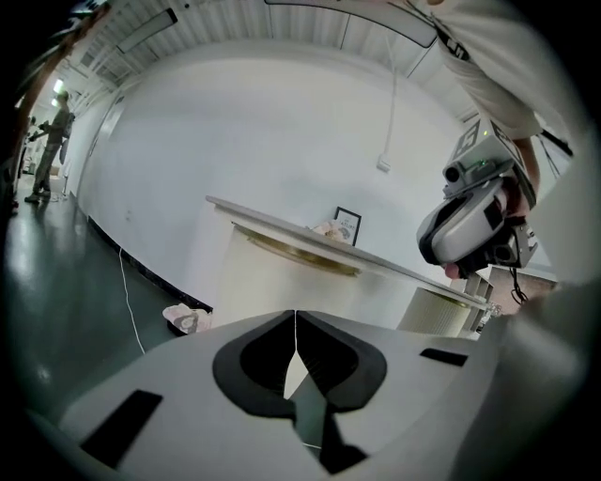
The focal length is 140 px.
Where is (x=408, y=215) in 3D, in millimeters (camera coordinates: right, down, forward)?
(730, -163, 796)

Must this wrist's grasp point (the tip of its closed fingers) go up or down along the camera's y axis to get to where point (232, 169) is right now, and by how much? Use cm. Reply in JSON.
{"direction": "up", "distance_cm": 48.3}

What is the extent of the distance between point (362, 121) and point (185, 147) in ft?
4.111

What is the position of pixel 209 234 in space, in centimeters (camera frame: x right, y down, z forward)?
(-54.1, -3.5, 78.1)

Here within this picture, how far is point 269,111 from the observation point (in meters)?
0.743

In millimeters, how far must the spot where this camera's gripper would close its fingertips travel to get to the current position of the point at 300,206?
714

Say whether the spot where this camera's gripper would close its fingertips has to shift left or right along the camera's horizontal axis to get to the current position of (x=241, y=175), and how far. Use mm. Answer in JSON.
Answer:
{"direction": "left", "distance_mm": 346}

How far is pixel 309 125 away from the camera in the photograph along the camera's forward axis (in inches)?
29.71

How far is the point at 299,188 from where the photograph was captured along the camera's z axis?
776mm

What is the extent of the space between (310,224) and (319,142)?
0.514m

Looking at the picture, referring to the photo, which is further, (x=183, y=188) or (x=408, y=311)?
(x=183, y=188)

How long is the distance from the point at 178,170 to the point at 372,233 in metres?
1.353

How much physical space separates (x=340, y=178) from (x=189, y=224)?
98.2 cm

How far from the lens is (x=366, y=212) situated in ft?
2.588

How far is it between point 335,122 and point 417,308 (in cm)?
116.9

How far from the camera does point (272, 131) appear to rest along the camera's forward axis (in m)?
0.753

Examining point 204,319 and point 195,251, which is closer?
point 204,319

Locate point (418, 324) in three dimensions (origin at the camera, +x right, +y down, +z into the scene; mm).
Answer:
(549, 389, 479)

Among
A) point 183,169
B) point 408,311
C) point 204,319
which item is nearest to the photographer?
point 408,311

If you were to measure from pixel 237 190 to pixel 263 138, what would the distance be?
1.200ft

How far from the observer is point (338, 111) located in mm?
750

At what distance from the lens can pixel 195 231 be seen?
2.556 ft

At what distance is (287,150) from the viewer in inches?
30.04

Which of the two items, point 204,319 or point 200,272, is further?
point 200,272

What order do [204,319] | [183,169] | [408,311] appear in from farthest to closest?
[183,169] > [204,319] > [408,311]

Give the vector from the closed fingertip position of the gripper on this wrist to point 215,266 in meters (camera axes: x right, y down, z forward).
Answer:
(-0.519, 0.108, 0.683)

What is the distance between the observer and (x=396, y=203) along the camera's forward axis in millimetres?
790
